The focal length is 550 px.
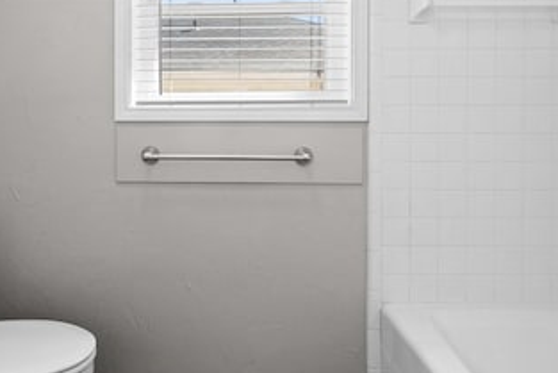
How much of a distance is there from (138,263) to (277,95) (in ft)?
2.63

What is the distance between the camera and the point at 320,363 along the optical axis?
215cm

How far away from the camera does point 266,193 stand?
2.05 m

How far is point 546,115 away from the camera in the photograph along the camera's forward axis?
205 centimetres

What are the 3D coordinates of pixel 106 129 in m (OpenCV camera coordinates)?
(-0.64, -0.21, 1.98)

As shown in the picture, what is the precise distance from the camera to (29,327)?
1.78m

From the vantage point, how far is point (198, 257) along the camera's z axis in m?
2.07

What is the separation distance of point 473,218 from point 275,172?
73 centimetres

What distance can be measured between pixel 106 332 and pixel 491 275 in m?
1.42

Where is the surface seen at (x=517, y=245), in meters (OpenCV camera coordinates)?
(0.85, 0.20, 2.12)

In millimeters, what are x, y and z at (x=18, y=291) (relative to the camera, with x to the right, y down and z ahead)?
(-965, 383, 2045)

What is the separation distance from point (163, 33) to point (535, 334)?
65.2 inches

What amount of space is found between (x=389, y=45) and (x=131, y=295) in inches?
51.4

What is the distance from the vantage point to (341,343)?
2.14 m

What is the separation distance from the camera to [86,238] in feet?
6.66

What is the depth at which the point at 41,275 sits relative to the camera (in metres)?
2.04

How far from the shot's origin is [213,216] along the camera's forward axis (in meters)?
2.05

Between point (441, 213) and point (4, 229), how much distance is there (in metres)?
1.59
